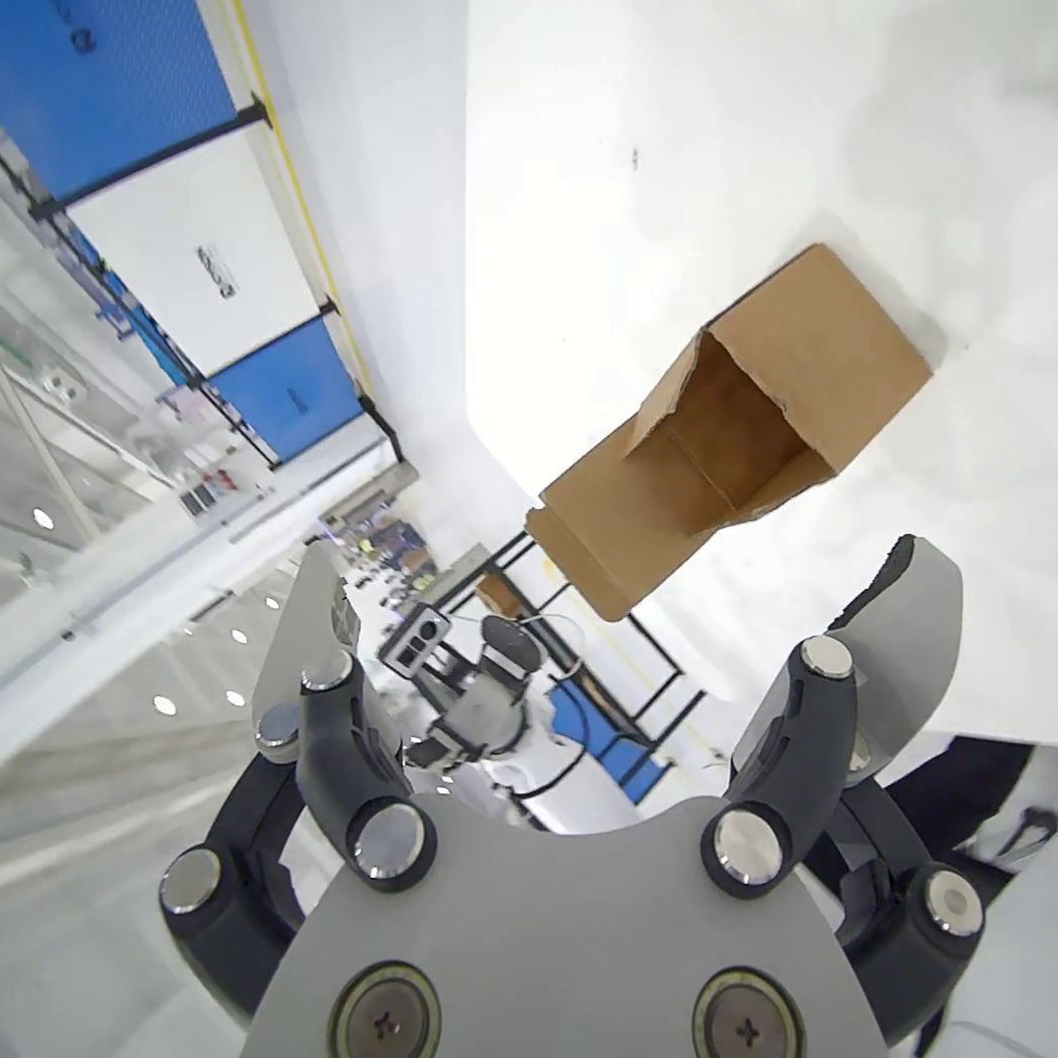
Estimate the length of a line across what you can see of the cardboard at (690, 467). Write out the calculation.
Actual span: about 19.9 cm
Endpoints: (565, 574), (880, 307)
Span in pixels = sqrt((880 - 565)^2 + (574 - 307)^2) = 413 px
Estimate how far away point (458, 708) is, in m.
0.381
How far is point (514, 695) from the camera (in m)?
0.383
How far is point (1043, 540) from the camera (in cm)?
21.4
